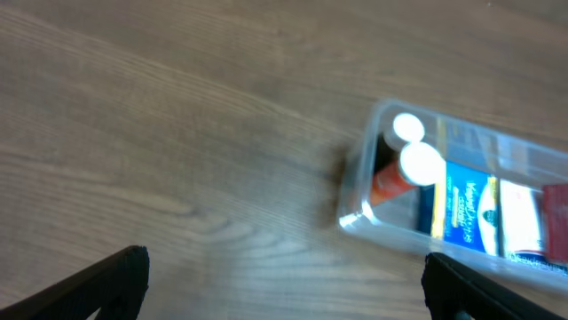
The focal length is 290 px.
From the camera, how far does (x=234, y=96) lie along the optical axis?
0.370 m

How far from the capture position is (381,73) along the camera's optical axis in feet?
1.398

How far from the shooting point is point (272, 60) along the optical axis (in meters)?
0.399

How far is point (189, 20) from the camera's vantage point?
40.0cm

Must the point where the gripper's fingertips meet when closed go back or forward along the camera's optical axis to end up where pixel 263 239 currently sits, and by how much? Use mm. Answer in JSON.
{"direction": "forward", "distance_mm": 218}

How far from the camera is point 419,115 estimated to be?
288 mm

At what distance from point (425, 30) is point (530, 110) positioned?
0.683 ft

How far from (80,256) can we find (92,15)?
12.04 inches

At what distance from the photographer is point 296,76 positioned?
0.397m

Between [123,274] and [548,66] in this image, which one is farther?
[548,66]

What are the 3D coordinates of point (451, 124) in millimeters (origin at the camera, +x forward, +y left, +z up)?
(290, -168, 36)

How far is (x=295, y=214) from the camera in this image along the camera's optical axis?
0.329m

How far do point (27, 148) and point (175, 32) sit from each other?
0.221m

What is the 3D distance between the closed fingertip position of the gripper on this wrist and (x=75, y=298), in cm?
5.6

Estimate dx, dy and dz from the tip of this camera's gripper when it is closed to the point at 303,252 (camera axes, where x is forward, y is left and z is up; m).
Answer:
(0.221, -0.020, -0.067)

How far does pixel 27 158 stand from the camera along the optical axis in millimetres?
301

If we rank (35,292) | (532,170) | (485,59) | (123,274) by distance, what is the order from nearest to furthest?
(123,274), (35,292), (532,170), (485,59)

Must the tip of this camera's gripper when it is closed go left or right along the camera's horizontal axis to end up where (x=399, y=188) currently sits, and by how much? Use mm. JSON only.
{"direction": "right", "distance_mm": 95}

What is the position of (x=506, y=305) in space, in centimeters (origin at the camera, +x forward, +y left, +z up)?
(6.2, -4.8, -3.1)

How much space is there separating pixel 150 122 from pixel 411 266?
348 millimetres

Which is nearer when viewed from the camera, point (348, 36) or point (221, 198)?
point (221, 198)

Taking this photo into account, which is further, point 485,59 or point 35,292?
point 485,59

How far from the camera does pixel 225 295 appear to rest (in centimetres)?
28.8

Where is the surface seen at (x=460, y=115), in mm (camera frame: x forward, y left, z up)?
(424, -259, 67)

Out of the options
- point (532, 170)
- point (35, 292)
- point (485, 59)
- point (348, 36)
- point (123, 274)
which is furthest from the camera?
point (485, 59)

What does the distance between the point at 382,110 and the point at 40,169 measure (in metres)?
0.358

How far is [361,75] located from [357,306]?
0.994 feet
